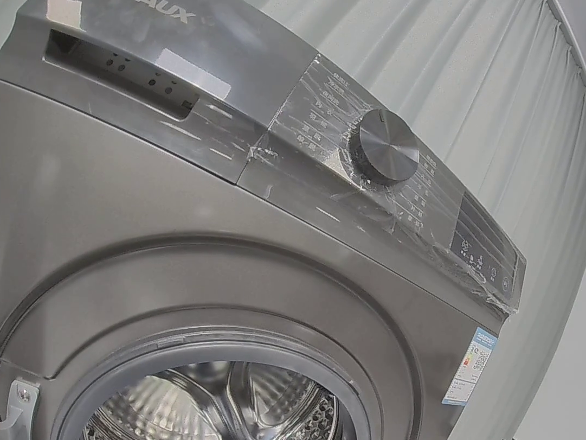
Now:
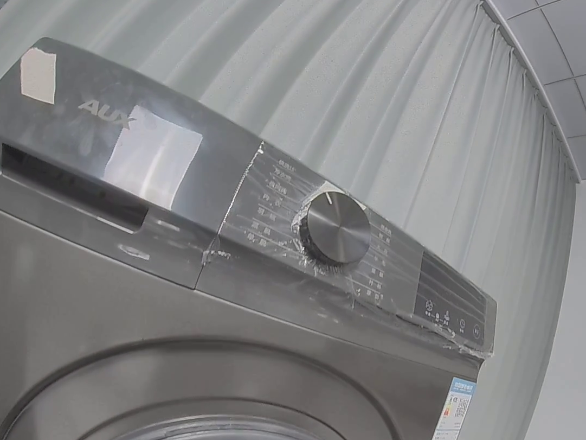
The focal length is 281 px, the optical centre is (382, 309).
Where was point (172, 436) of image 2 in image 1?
[191, 343]
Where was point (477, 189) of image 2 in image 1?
[510, 158]
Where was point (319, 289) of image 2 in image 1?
[362, 205]
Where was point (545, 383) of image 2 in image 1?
[551, 366]
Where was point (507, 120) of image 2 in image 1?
[547, 93]
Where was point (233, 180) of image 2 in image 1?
[288, 82]
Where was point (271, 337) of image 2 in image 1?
[308, 247]
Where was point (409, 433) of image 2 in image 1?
[429, 376]
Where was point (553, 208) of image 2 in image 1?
[583, 190]
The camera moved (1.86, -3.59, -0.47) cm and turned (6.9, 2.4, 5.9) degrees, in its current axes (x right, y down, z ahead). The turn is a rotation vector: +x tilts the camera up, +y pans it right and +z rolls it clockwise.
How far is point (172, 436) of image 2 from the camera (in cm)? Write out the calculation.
In image 1: (191, 343)
Lens distortion: too large to triangulate
Depth by eye: about 16.7 cm
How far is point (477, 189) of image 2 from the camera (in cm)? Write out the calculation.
In image 1: (510, 158)
Lens distortion: too large to triangulate
Depth by eye: about 127.4 cm
